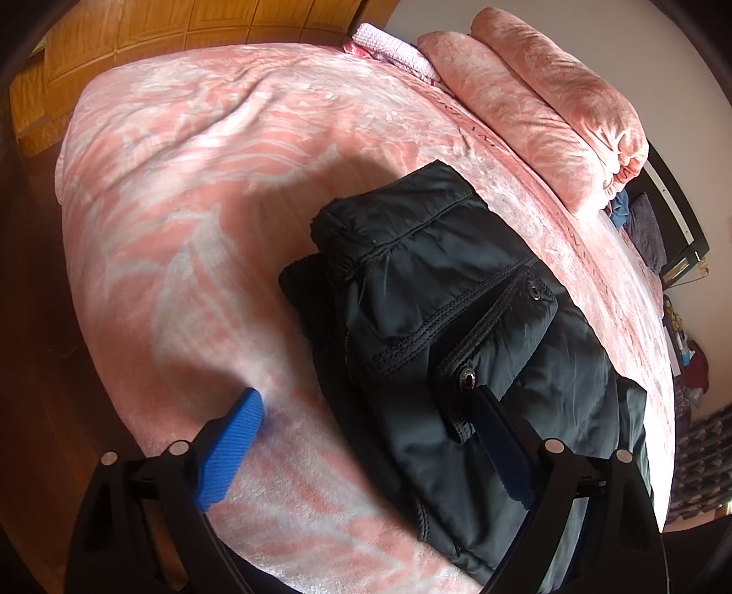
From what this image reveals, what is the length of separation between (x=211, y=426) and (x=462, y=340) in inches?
4.05

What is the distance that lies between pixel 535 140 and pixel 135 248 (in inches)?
27.22

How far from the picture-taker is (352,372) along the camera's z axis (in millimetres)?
101

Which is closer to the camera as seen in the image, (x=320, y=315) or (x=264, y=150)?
(x=320, y=315)

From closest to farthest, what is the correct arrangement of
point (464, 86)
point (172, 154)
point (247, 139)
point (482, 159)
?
1. point (172, 154)
2. point (247, 139)
3. point (482, 159)
4. point (464, 86)

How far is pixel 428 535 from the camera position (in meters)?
0.089

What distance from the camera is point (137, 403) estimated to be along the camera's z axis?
86 mm

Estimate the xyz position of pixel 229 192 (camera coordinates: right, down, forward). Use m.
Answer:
(-0.087, -0.076, 0.154)

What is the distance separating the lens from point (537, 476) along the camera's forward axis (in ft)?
0.187

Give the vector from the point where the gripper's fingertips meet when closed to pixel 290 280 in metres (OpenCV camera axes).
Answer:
(-0.036, -0.049, 0.001)

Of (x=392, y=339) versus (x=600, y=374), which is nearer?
(x=392, y=339)

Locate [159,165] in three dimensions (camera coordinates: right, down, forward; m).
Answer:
(-0.147, -0.103, 0.140)

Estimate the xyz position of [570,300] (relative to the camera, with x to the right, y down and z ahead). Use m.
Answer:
(0.160, -0.007, 0.176)

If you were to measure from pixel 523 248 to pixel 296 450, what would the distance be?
0.184m

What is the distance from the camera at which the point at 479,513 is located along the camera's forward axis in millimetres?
91

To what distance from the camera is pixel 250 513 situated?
83 millimetres

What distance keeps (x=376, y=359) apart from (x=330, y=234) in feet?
0.183

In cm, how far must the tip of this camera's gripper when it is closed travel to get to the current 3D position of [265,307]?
6.1

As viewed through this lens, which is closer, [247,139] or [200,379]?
[200,379]

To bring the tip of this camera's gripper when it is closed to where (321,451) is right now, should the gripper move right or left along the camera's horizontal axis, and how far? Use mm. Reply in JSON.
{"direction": "left", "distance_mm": 19}

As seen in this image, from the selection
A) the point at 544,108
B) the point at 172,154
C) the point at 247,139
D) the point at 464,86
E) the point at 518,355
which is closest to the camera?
the point at 518,355

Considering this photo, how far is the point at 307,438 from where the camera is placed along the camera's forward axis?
0.110m

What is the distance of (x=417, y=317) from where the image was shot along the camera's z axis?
113mm

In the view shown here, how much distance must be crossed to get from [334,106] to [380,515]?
1.199 feet

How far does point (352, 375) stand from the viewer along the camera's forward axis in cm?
10.1

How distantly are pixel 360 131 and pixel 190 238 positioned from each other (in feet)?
0.678

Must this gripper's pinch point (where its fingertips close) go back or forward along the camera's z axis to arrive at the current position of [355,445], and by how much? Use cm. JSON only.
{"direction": "back", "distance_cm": 2.1}
